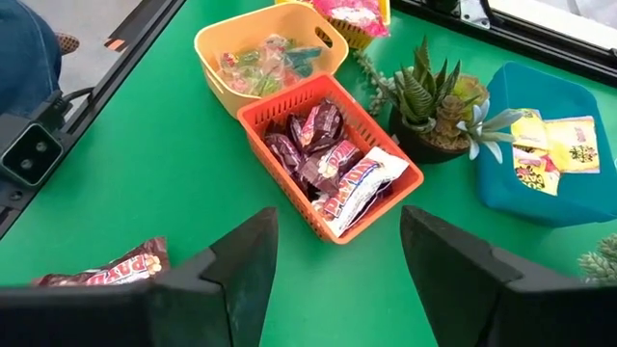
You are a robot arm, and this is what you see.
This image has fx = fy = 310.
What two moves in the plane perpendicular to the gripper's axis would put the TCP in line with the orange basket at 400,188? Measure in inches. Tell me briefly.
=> Shift 3.1 in to the right and 2.6 in down.
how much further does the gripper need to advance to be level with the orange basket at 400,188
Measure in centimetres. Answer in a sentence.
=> Counting only the direction the gripper points, the orange basket at 400,188 is ahead of the jaw tips by 18.4 cm.
